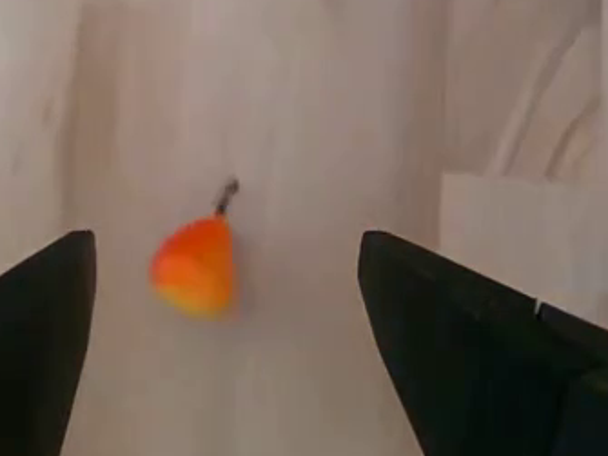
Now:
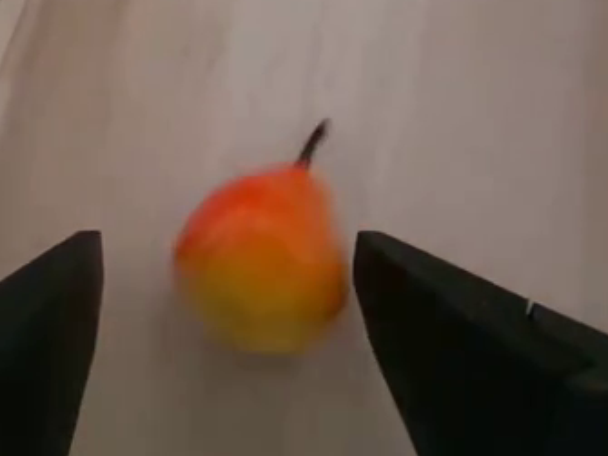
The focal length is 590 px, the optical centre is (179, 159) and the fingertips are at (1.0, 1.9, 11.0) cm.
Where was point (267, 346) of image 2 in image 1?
[202, 320]
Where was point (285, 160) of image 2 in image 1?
[209, 213]
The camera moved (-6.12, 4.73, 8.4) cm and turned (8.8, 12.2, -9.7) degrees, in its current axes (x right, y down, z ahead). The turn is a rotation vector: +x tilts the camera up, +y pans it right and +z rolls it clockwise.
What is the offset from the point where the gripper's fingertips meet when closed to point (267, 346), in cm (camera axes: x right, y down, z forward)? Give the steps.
In image 1: (202, 320)
Lens distortion: small
Corrected for the turn = (202, 320) rotated by (-8.8, -12.2, 9.7) degrees = (35, 417)
Shift in x = 35 − 267 = -232 px
Pixels from centre = 35 − 179 = -144 px
Depth = (focal length × move right − pixels from centre × move ahead) ÷ shift = (590 × (-6.12) − (-144) × 8.4) ÷ (-232) = (-3610.8 − (-1209.6)) ÷ (-232) = -2401.2 ÷ (-232) = 10.3 cm
Right of the camera = (x − centre x) × depth ÷ focal length = (267 − 179) × 10.3 ÷ 590 = 1.5 cm
Down from the camera = (y − centre y) × depth ÷ focal length = (346 − 159) × 10.3 ÷ 590 = 3.3 cm
From the fingertips = (right, down, depth) − fingertips = (1.5, 3.3, 10.3) − (1.0, 1.9, 11.0) = (0.5, 1.4, -0.7) cm
Would closing now pinch that exact spot? maybe
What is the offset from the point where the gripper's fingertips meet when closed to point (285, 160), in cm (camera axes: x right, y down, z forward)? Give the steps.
In image 1: (209, 213)
Lens distortion: small
Corrected for the turn = (209, 213) rotated by (-8.8, -12.2, 9.7) degrees = (64, 301)
Shift in x = 64 − 285 = -221 px
Pixels from centre = 64 − 179 = -115 px
Depth = (focal length × move right − pixels from centre × move ahead) ÷ shift = (590 × (-6.12) − (-115) × 8.4) ÷ (-221) = (-3610.8 − (-966)) ÷ (-221) = -2644.8 ÷ (-221) = 12.0 cm
Right of the camera = (x − centre x) × depth ÷ focal length = (285 − 179) × 12.0 ÷ 590 = 2.2 cm
Down from the camera = (y − centre y) × depth ÷ focal length = (160 − 159) × 12.0 ÷ 590 = 0.0 cm
From the fingertips = (right, down, depth) − fingertips = (2.2, 0.0, 12.0) − (1.0, 1.9, 11.0) = (1.2, -1.9, 1.0) cm
Would closing now pinch that exact spot? no
